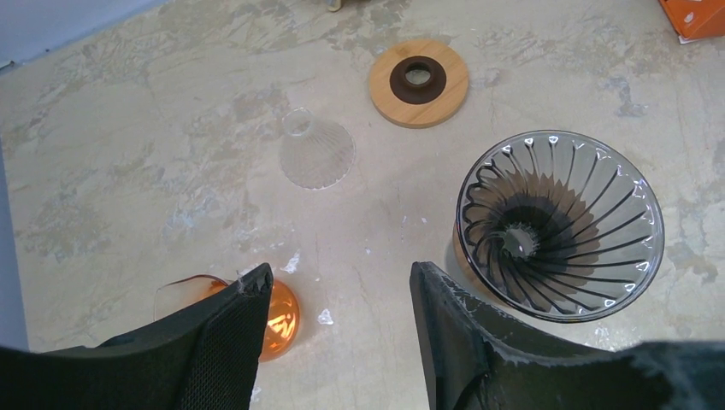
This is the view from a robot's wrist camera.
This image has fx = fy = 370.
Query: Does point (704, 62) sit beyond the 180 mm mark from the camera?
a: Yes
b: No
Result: a
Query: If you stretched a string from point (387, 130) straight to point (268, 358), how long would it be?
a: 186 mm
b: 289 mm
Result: b
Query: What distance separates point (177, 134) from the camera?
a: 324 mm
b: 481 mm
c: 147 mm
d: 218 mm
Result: b
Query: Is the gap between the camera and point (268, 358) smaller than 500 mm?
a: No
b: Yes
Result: b
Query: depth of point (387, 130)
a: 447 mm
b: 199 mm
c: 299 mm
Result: a
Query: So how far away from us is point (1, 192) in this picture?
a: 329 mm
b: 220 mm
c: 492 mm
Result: c
